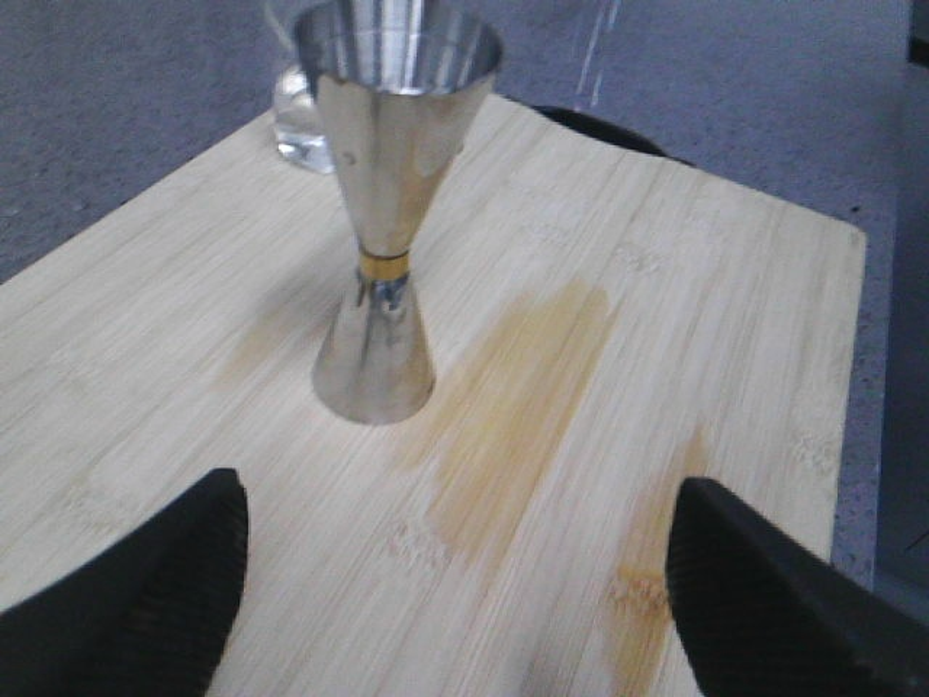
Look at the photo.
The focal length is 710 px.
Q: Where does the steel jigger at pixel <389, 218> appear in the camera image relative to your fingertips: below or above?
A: above
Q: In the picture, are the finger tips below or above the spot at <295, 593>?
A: above
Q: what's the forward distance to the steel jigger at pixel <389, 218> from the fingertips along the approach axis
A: 0.081 metres
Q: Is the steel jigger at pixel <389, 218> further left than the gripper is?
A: yes
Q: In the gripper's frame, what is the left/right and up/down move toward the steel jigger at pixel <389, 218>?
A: left by 0.018 metres; up by 0.032 metres
